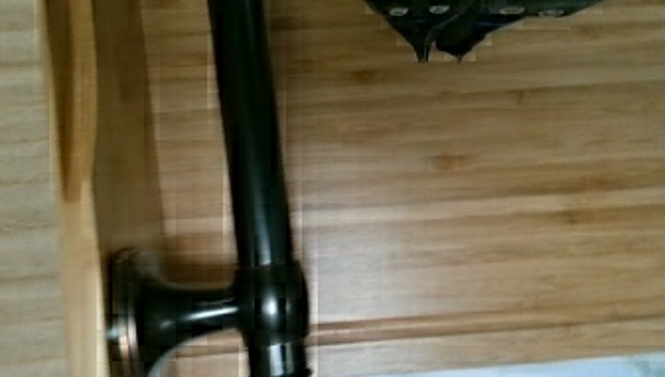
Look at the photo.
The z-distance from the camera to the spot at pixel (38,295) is 27.6 cm.
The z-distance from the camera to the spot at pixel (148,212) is 26.3 cm.
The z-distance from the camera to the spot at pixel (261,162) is 23.2 cm.
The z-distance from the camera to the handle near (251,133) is 23.3 cm.
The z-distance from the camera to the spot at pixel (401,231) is 28.7 cm.
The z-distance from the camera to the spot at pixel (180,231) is 28.5 cm.
